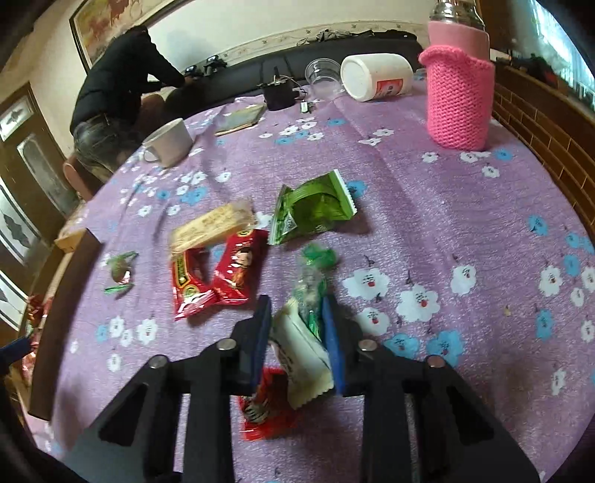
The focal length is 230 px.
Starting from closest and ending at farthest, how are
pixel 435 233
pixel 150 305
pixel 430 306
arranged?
pixel 430 306, pixel 435 233, pixel 150 305

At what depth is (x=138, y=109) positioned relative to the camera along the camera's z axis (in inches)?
28.78

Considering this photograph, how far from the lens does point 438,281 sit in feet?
0.38

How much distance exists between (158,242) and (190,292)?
10.3cm

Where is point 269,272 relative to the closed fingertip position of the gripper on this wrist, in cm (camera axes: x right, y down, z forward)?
(-1.9, -1.8, 2.4)

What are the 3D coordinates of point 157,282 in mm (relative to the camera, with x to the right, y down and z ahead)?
(-123, 33, 175)

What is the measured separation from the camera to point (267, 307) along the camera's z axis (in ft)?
0.35

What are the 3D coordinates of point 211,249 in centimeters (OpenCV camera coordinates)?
(-7.1, 0.3, 18.2)

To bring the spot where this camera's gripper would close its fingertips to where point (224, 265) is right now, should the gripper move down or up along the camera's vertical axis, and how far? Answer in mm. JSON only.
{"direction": "up", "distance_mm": 23}

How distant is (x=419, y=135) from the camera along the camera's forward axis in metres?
0.21

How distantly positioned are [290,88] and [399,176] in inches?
12.40

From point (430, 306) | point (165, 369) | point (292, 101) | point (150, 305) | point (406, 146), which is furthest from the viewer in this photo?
point (292, 101)

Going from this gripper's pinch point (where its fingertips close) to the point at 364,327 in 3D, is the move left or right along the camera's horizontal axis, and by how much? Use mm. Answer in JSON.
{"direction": "right", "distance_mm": 36}

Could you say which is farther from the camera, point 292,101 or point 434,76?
point 292,101

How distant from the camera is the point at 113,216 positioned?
11.47 inches

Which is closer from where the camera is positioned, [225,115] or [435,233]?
[435,233]

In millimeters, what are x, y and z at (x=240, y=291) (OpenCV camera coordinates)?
(-35, 29, 139)

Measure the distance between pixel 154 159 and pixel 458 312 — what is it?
1.428ft

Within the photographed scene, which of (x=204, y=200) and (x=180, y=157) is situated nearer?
(x=204, y=200)

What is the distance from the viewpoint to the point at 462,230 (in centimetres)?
12.9

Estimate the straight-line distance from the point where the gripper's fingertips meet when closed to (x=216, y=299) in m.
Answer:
0.05

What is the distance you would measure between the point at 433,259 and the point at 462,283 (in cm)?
2.5

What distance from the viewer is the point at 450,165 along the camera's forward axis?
6.68 inches

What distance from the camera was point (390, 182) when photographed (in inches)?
7.05

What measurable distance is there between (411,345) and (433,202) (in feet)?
0.36

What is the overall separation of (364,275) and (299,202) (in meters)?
0.06

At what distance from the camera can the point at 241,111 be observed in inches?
16.06
